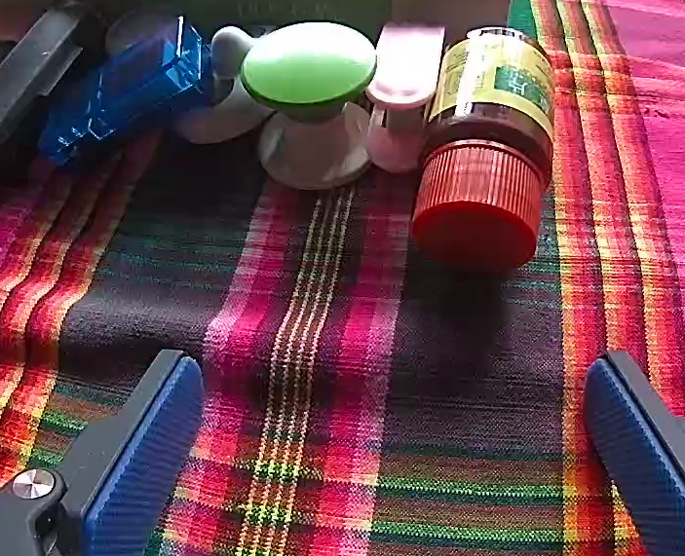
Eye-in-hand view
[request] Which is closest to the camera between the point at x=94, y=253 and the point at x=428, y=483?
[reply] point at x=428, y=483
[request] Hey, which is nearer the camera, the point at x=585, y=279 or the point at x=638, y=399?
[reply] point at x=638, y=399
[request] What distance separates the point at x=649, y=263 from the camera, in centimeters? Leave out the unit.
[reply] 13.3
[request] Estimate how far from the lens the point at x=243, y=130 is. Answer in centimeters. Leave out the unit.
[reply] 15.2
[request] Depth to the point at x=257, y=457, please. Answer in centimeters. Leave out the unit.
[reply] 11.7
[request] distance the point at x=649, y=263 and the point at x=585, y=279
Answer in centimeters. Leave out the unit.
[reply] 1.8
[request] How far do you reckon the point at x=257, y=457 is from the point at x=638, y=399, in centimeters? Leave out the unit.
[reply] 7.3
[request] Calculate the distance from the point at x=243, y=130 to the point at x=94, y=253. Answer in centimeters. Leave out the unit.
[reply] 5.1
